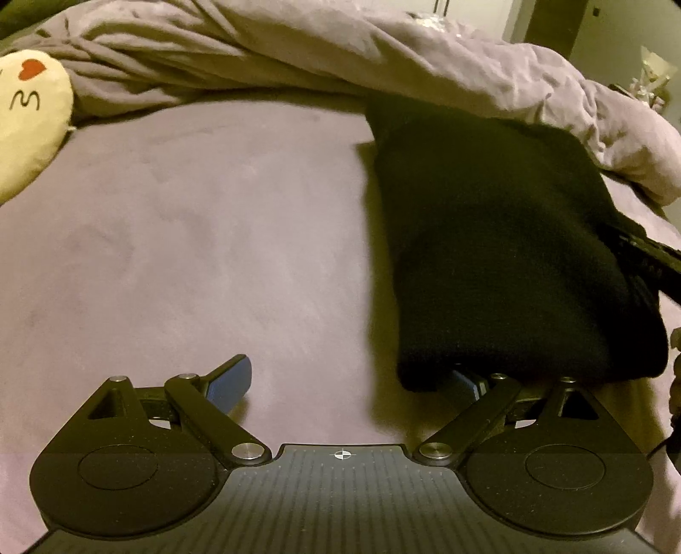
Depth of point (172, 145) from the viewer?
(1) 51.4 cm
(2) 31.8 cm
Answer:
2
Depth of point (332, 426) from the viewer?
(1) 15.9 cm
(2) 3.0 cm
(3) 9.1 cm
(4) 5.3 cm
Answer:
1
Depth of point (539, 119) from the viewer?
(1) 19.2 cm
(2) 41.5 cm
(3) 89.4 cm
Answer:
2
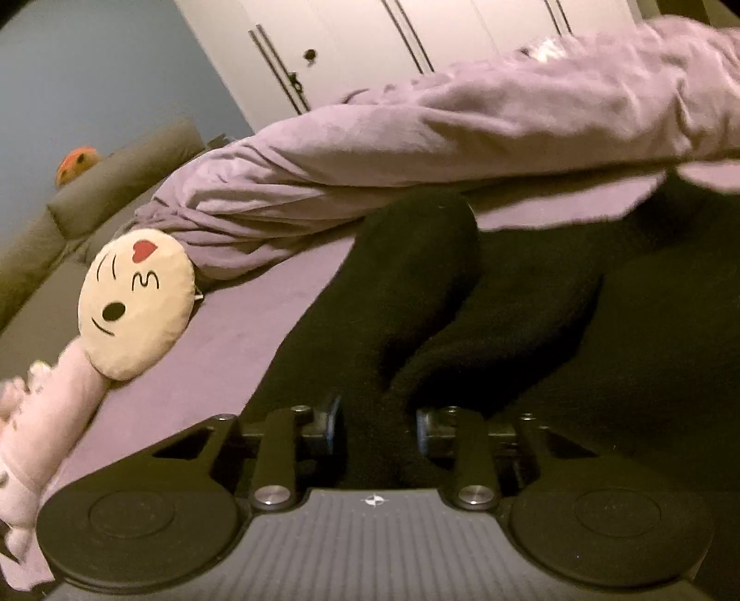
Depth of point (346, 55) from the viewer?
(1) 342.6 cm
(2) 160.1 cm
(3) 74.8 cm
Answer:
2
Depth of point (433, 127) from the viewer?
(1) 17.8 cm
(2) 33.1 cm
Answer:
2
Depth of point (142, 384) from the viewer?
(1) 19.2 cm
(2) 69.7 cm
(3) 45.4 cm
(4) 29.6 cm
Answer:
3
